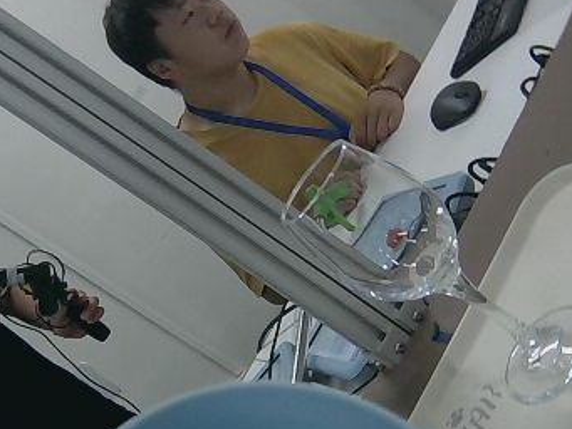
Let me know whether the spot at (500, 96) is farther from the camera than 80 centimetres. Answer: yes
Let me know whether the spot at (411, 275) is farther from the camera than 60 centimetres. Answer: no
Let me know whether the spot at (415, 133) is farther from the camera than 85 centimetres. Answer: yes
Let me know whether the spot at (547, 290) is farther from the camera than 30 centimetres. Answer: yes
Let me know whether the spot at (557, 101) is farther from the camera than 30 centimetres. Answer: yes
Let me know whether the spot at (393, 354) is farther from the camera than 100 centimetres. Answer: no
So how far away from us is the spot at (480, 138) in this picture? Round it. Say it as you would aloud. Answer: one hundred nine centimetres
Checking: how far is the spot at (547, 290) from the spot at (500, 96)? Round it. Say it as you would aloud. Answer: sixty-one centimetres
